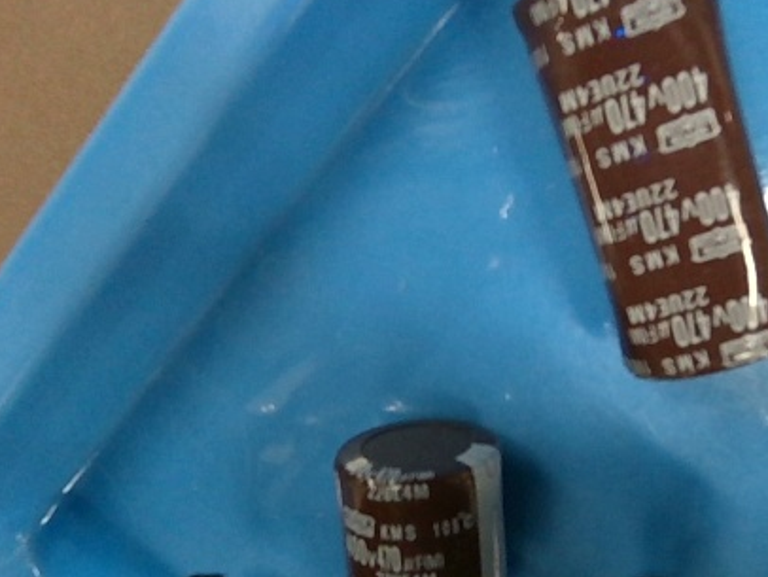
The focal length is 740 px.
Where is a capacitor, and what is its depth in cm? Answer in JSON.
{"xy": [422, 564], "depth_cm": 12.1}
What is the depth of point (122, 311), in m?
0.125
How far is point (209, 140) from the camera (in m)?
0.108
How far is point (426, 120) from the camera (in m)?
0.130
